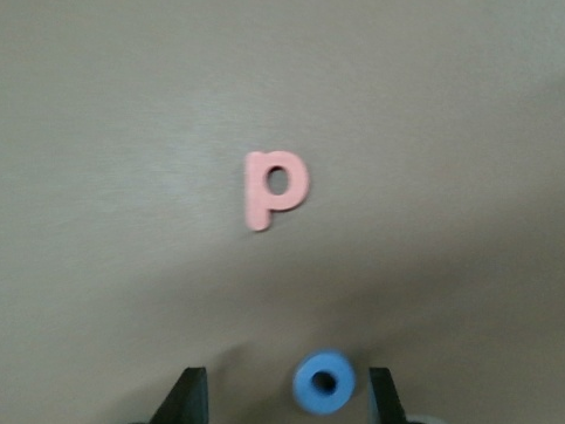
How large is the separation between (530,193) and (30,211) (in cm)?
21.5

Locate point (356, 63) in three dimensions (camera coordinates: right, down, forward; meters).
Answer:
(0.032, -0.064, 0.196)

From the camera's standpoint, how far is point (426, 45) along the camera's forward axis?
0.20 meters

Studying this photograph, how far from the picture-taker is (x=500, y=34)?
0.20m

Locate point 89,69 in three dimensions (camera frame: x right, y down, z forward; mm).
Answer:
(-79, -59, 193)

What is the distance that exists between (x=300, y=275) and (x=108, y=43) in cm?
12.6

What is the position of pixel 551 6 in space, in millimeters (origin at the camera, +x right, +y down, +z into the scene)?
(123, -94, 199)

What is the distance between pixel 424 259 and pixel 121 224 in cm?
13.0

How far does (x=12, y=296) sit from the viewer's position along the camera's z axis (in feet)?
0.63

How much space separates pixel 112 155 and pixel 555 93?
0.20m

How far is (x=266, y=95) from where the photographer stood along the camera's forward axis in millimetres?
195

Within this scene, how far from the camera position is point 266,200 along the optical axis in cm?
18.8

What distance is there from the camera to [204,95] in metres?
0.19

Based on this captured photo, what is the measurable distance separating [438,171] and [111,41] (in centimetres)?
14.9

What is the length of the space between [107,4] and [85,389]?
160 millimetres

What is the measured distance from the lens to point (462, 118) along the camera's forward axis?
0.20m

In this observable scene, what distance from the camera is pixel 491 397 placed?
0.640ft

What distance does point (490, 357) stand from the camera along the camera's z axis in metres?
0.20
